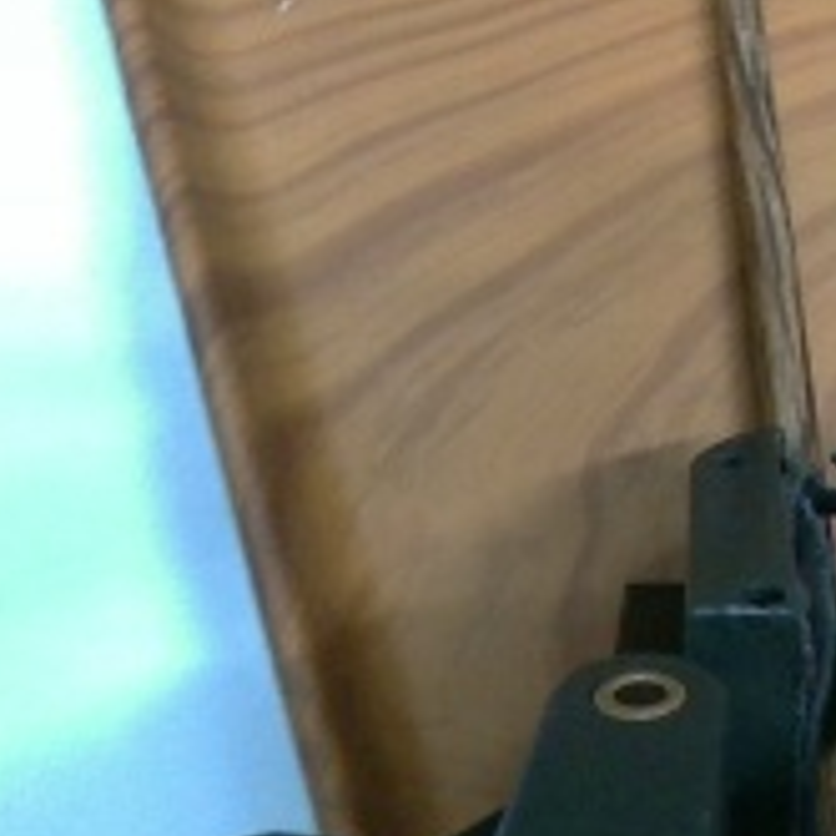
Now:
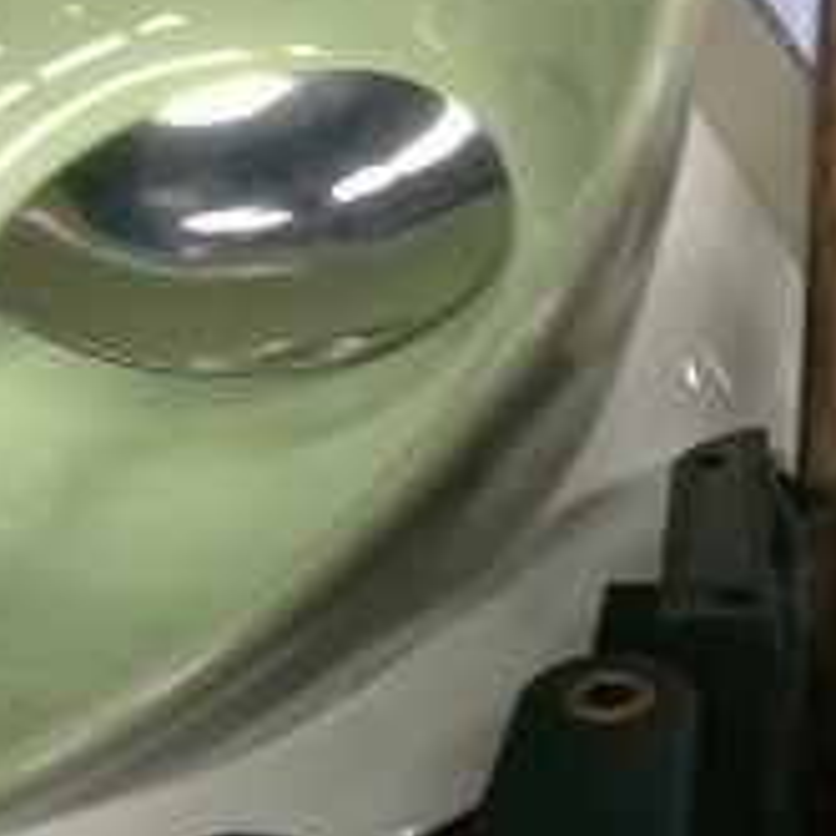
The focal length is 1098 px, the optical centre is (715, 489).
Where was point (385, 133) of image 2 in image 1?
out of view
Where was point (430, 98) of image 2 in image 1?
out of view
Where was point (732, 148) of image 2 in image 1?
out of view
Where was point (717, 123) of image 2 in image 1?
out of view
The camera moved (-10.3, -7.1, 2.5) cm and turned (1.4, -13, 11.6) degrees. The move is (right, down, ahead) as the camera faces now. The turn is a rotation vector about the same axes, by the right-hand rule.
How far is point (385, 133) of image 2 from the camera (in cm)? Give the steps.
Same point in image 1: out of view, so can't triangulate
Depth ≈ 11.8 cm
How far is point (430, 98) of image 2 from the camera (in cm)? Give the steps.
Same point in image 1: out of view, so can't triangulate
Depth ≈ 12.1 cm
